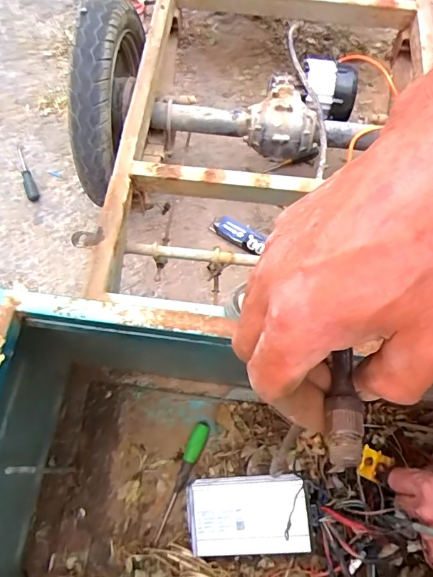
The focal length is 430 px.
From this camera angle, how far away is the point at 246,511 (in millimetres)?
550

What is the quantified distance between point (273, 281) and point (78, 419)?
1.830 feet

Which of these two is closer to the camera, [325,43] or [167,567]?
[167,567]

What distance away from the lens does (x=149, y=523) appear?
59.9cm

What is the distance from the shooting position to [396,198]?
0.14 m

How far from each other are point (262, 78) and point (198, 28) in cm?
27.7

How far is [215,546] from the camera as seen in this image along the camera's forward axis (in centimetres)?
54.8

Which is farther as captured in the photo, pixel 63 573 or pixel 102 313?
pixel 63 573

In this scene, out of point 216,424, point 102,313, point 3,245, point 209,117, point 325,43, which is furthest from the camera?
point 325,43

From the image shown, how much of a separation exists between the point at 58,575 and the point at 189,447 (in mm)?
228

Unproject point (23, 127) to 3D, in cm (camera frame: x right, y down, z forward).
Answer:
(-53.2, -44.4, 117.6)

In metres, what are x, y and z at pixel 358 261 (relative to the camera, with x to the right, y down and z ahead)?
(0.049, -0.009, 0.148)

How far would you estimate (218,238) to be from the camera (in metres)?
1.07

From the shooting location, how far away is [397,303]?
145 millimetres

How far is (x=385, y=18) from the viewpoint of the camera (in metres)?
0.97

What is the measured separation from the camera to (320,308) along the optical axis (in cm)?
15.4

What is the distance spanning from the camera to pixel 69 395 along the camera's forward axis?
2.122 ft

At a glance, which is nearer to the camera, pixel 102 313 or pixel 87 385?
pixel 102 313

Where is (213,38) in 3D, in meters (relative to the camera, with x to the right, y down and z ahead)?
(-0.010, -0.790, 1.352)

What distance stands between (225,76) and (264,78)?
119 mm

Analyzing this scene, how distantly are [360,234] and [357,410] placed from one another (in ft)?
0.28

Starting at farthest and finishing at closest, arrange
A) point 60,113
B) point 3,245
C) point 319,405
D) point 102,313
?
point 60,113
point 3,245
point 102,313
point 319,405

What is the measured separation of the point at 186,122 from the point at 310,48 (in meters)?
0.67
